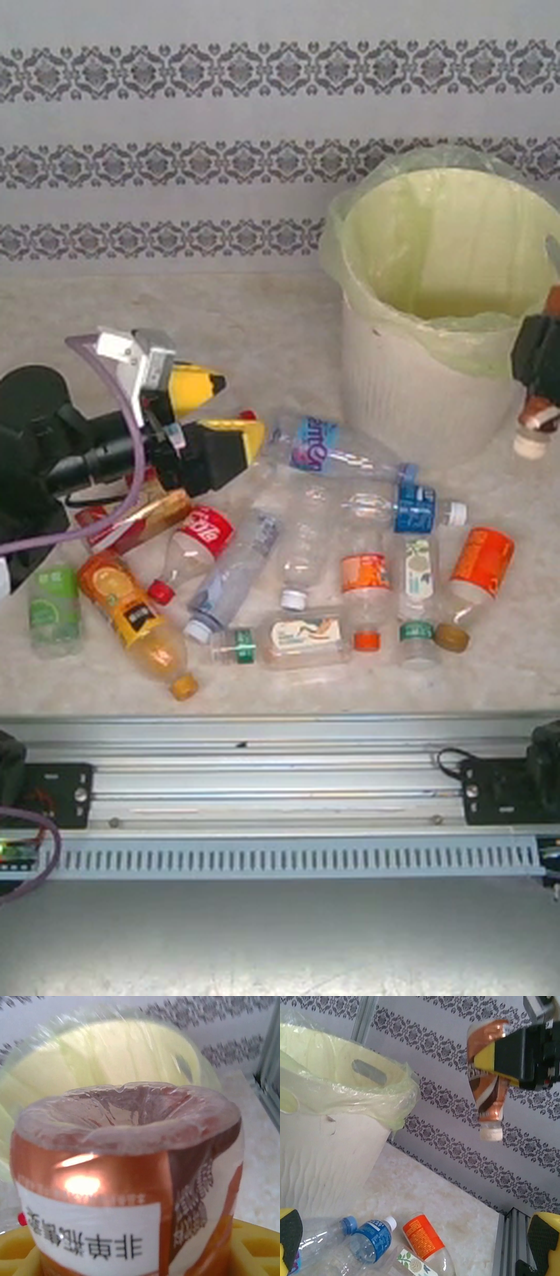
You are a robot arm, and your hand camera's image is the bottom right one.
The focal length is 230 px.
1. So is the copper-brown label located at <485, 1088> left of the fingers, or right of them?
right
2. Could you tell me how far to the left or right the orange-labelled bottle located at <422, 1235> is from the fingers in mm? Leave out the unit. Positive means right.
16
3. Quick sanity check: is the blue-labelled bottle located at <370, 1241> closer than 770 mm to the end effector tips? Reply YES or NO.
YES.
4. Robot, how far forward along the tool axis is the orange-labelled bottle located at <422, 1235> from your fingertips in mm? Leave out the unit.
241
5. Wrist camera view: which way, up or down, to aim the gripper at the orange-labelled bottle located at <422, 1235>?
down
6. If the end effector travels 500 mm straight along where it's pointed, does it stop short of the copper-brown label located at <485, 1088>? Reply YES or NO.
NO.
